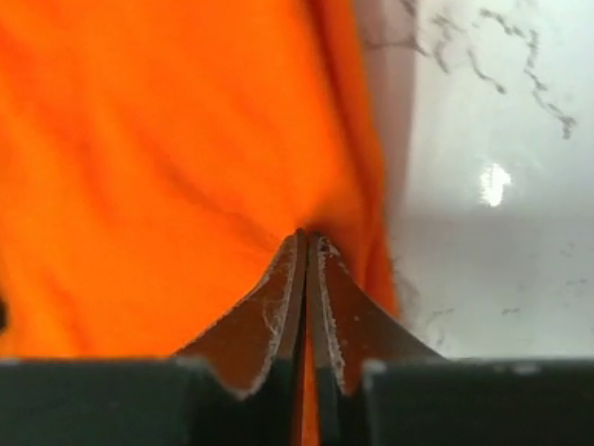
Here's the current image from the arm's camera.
Depth-wise, of point 226,349 and the orange cloth located at 118,135, the nearer is point 226,349.
Along the camera's viewing axis, point 105,99 is 178 mm out.
In camera coordinates, point 95,19 has a depth of 172 mm.
From the viewpoint of this photo, point 170,185 is 172 mm away.
From the camera's viewpoint, the closer of point 365,95 and point 102,312 is point 365,95.
Measured point to point, point 143,76 and the orange cloth located at 118,135 are 20 mm apart.
